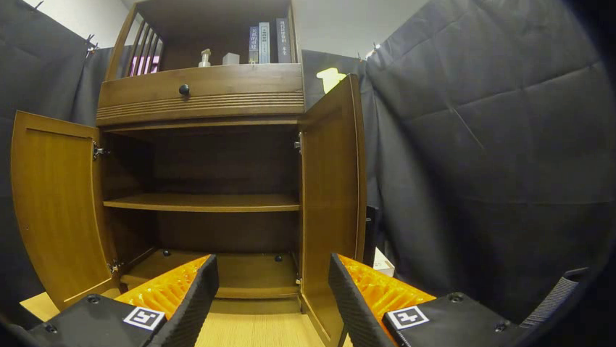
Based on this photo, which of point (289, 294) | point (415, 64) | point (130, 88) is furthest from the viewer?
point (415, 64)

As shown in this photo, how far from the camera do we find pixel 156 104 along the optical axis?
0.447 m

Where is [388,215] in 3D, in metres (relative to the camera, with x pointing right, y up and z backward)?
(0.449, -0.264, -1.230)

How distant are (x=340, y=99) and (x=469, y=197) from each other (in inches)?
29.08

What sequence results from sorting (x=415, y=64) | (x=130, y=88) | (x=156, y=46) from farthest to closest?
(x=415, y=64)
(x=156, y=46)
(x=130, y=88)

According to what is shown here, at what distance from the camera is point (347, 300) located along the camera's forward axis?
10.5 cm

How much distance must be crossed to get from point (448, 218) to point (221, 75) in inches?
39.26

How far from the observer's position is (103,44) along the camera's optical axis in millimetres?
871

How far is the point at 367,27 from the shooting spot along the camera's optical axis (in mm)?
1413

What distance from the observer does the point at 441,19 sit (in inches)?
26.46

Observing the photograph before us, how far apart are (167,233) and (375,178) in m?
1.147

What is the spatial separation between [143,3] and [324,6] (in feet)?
4.160

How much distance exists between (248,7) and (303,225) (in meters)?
0.852

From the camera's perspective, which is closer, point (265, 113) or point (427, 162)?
point (265, 113)

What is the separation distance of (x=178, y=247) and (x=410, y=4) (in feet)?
6.643

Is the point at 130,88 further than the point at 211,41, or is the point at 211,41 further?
the point at 211,41

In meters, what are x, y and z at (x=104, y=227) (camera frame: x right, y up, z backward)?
(-0.538, -0.182, -0.437)

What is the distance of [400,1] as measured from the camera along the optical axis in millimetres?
1101

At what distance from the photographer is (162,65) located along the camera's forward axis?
0.763 m

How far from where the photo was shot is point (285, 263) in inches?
30.15

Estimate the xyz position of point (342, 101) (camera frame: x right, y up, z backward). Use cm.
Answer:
(4.7, 10.5, -28.7)

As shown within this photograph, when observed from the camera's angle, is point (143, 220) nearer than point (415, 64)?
Yes

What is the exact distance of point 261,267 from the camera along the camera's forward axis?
0.729 m
